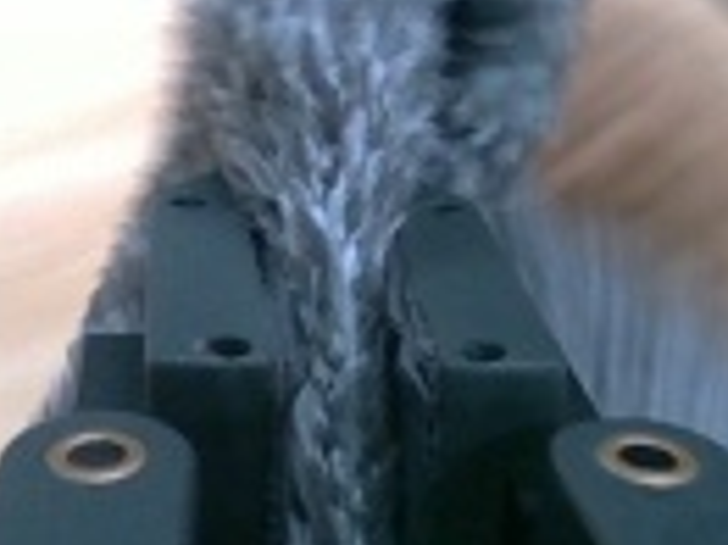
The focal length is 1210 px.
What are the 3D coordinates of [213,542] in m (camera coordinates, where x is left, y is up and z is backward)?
(0.011, -0.019, -0.085)

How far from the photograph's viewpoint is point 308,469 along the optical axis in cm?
9.2

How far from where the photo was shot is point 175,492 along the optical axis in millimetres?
73

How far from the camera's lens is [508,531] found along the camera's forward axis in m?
0.086

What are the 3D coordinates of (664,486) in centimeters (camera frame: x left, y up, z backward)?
(-1.8, -1.3, -7.7)

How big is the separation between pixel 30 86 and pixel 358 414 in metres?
0.287

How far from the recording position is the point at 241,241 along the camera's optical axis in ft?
0.330

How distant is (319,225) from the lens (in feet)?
0.340

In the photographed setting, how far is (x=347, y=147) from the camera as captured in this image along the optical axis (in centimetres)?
11.1

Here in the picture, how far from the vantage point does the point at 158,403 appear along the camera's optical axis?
0.275 ft

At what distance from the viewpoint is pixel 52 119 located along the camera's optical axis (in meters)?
0.349

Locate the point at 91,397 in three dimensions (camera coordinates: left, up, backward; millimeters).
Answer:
(21, -10, -92)

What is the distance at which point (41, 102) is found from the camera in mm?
352
